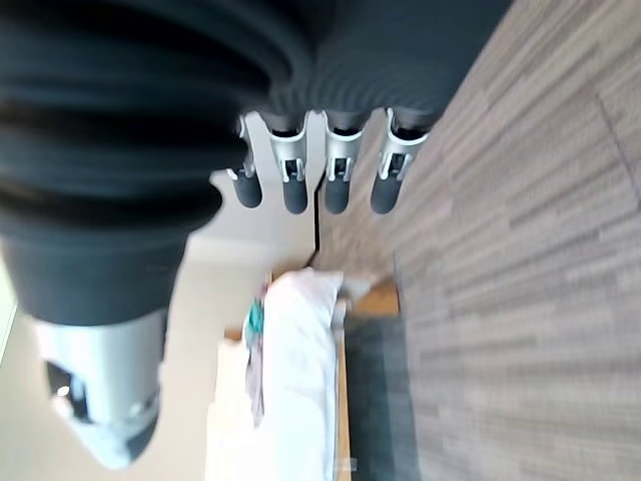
Please report the distance between the lens and the spot at pixel (584, 62).
The camera is 696 mm from the spot at pixel (584, 62).
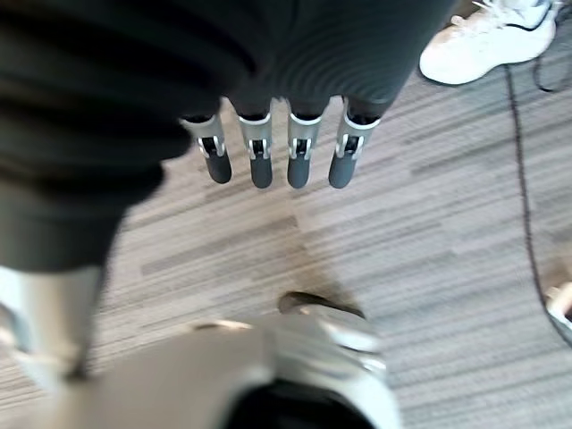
Please report the distance between the lens and the spot at pixel (385, 123).
The camera is 557 mm from the spot at pixel (385, 123).
